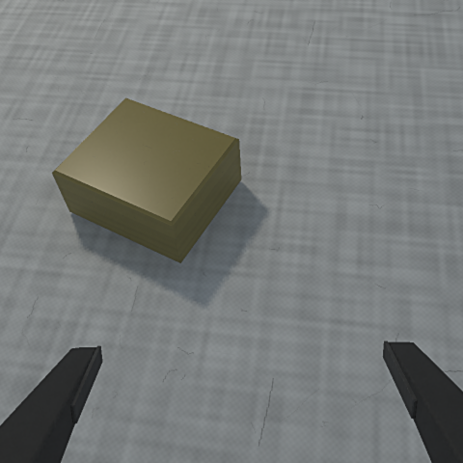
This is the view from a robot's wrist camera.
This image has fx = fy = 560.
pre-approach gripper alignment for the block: 1.5 inches to the left and 0.4 inches up
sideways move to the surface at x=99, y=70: 3.3 inches to the left
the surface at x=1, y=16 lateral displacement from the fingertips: 6.3 inches to the left
